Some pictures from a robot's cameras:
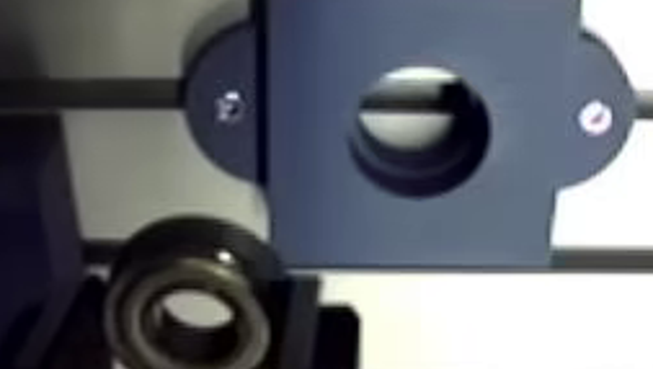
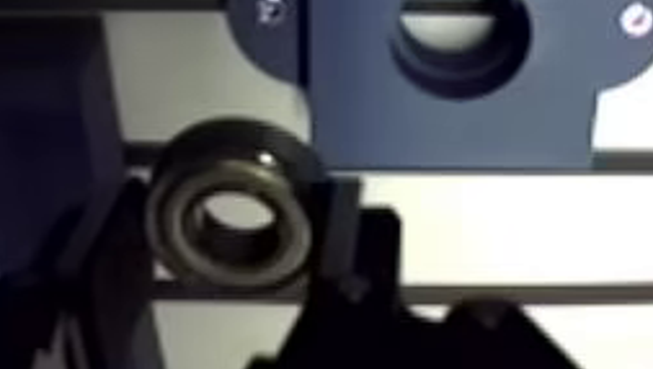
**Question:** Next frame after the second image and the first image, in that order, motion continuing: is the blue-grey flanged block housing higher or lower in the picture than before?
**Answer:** lower

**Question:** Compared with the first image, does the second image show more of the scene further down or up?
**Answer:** down

